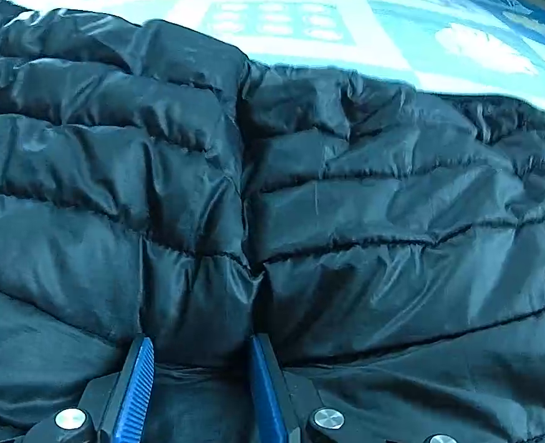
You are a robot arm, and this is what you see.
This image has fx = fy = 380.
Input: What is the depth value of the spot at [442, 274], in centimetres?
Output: That's 12.3 cm.
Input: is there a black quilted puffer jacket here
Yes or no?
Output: yes
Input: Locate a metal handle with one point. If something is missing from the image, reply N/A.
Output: N/A
